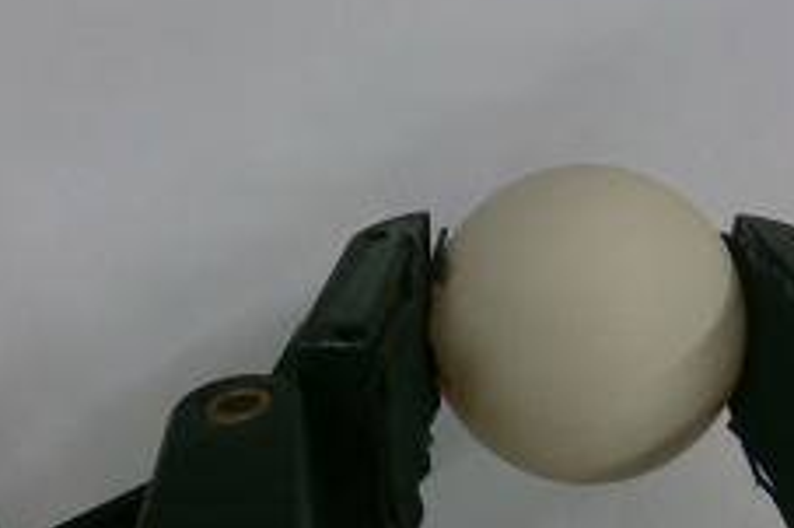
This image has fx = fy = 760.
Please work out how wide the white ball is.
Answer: approx. 33 mm
